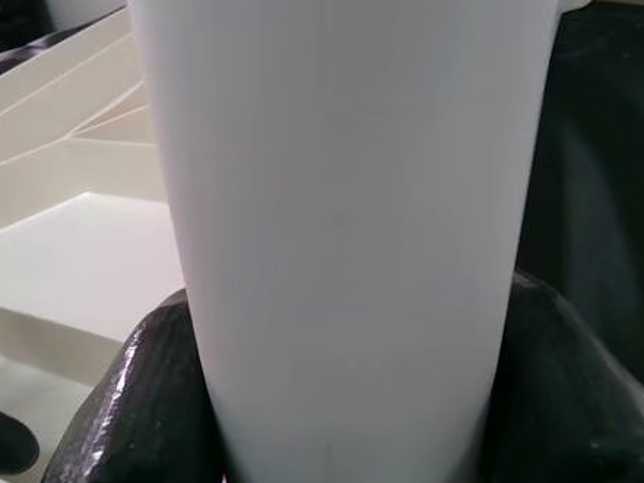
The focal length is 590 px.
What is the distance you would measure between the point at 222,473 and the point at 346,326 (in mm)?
28

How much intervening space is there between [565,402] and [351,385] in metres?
0.021

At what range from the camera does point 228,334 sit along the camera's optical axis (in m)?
0.060

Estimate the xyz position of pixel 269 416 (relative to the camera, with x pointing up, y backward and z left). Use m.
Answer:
(-0.018, -0.062, 0.006)

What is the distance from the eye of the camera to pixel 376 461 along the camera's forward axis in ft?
0.208

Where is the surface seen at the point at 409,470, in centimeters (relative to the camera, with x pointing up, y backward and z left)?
(-2.5, -6.5, -0.9)

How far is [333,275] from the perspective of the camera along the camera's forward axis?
5.4 cm

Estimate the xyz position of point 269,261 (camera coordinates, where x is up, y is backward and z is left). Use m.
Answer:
(-0.002, -0.055, 0.005)

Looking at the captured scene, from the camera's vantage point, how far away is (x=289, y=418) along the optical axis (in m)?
0.061

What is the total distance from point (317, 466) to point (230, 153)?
0.114ft

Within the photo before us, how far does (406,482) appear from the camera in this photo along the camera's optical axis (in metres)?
0.065

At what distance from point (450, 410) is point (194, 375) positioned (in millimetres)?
28

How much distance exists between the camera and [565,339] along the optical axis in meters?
0.063

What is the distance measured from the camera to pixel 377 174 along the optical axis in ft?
0.171

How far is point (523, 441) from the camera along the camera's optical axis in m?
0.061

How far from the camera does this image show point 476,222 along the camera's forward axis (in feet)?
0.183

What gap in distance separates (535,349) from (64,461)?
49mm
